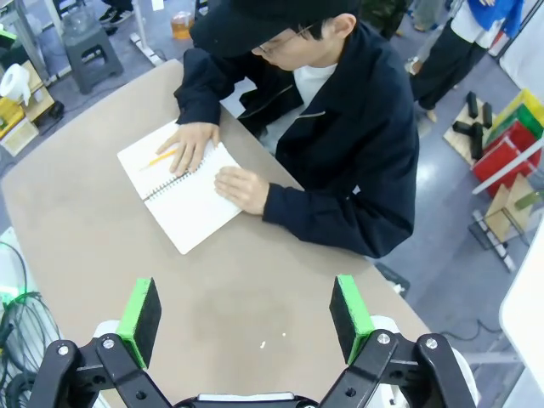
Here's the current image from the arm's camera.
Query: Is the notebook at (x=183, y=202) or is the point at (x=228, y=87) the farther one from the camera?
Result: The point at (x=228, y=87).
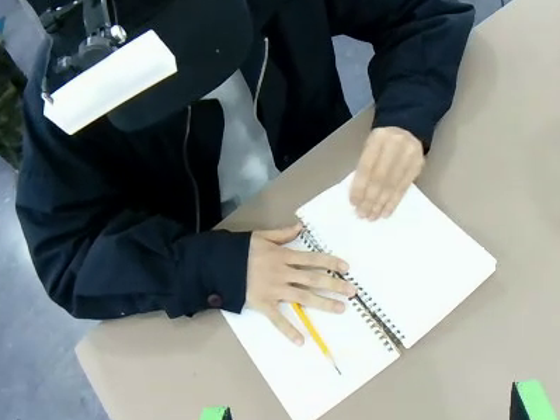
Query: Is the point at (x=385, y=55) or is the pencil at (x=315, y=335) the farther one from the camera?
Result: The point at (x=385, y=55).
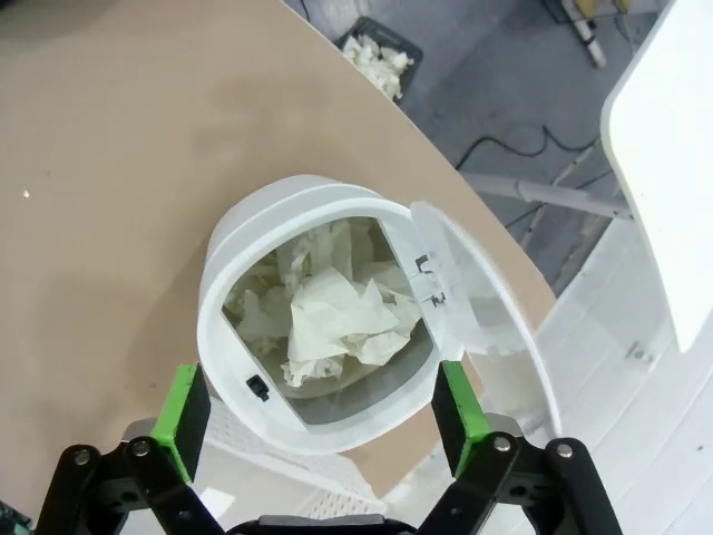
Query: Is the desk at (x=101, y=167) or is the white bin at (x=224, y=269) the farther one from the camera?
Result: The desk.
